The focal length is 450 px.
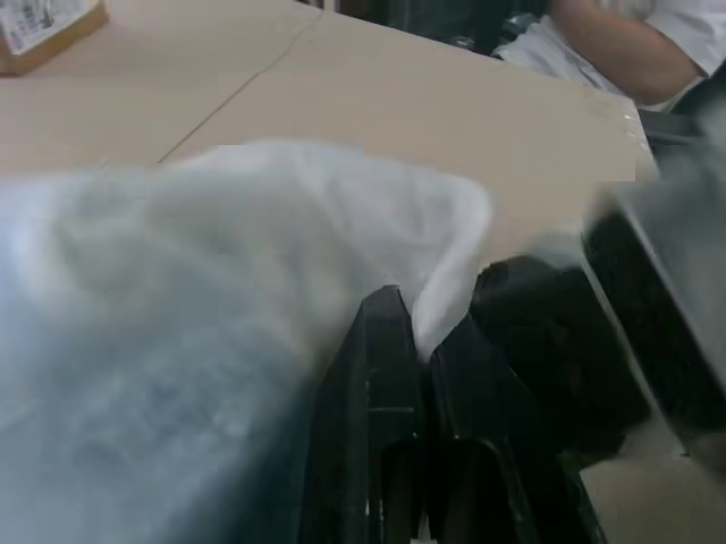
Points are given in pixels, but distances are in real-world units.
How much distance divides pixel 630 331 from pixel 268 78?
1.208ft

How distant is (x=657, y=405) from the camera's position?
0.280 ft

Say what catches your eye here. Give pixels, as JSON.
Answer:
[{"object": "towel", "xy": [137, 397]}, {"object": "bag", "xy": [285, 227]}]

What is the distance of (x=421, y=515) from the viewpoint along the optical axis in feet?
0.21

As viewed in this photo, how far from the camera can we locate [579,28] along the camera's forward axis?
844mm

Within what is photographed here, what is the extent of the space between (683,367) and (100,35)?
1.686 feet

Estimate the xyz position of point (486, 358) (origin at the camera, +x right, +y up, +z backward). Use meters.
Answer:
(0.018, -0.013, -0.068)

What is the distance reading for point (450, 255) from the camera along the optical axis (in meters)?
0.08

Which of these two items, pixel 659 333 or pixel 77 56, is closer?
pixel 659 333

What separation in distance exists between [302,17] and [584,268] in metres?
0.50

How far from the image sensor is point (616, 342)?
3.52 inches

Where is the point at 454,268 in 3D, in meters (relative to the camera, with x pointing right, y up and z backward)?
(0.016, 0.001, -0.078)

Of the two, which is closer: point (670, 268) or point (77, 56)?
point (670, 268)

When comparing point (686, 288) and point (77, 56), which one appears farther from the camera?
point (77, 56)

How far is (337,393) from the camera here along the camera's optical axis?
0.06 meters

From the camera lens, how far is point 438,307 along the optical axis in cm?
7.3

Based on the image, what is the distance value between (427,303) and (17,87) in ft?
1.34

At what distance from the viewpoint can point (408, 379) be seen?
62 mm
